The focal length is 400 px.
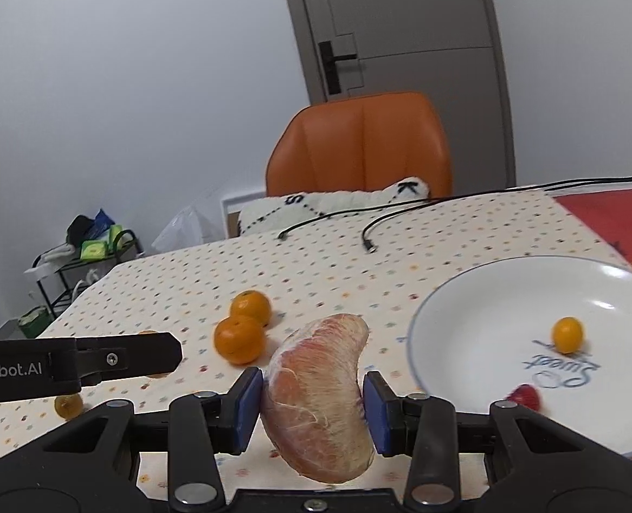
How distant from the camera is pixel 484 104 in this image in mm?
1636

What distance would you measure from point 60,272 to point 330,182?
1.77 meters

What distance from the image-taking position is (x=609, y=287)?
258 mm

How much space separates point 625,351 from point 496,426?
0.752ft

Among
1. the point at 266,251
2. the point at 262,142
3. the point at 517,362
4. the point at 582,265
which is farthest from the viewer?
the point at 262,142

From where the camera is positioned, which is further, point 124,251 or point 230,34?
point 124,251

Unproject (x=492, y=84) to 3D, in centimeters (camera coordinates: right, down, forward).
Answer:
(79.1, -78.8, 159.1)

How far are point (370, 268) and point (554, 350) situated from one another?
0.23 m

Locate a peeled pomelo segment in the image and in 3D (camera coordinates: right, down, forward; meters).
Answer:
(320, 400), at (0.001, 0.044, 0.119)

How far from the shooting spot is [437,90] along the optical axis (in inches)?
64.11

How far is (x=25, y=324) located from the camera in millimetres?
1837

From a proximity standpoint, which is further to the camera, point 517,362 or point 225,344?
point 225,344

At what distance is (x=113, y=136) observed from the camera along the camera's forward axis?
1.77 metres

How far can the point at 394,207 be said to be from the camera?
2.022 feet

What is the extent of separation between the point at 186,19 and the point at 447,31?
1.16 m

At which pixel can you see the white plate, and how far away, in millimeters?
[477, 302], 296 millimeters

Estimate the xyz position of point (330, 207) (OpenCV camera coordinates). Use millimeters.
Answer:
(33, -113, 936)

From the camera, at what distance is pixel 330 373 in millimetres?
129

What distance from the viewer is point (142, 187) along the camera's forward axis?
1.88m
